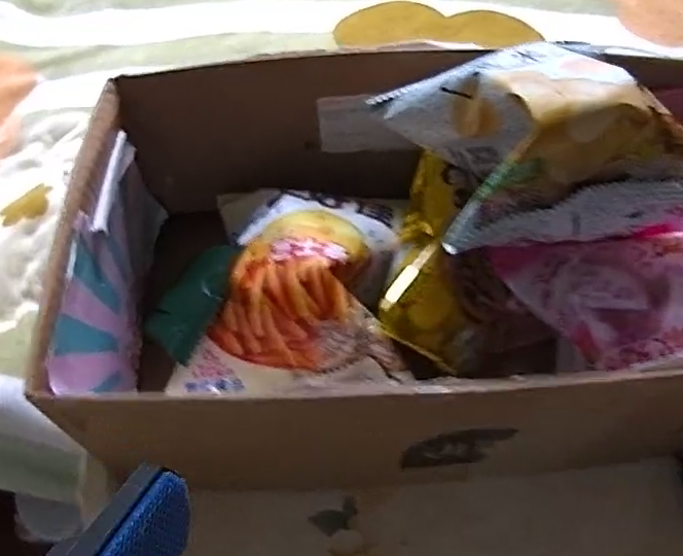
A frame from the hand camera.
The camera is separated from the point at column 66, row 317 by 23 centimeters.
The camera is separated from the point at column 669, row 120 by 20 centimeters.
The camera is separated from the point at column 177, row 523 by 11 centimeters.
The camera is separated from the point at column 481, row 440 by 22 centimeters.
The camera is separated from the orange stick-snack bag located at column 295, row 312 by 25 centimeters.
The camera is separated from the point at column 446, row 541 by 26 centimeters.
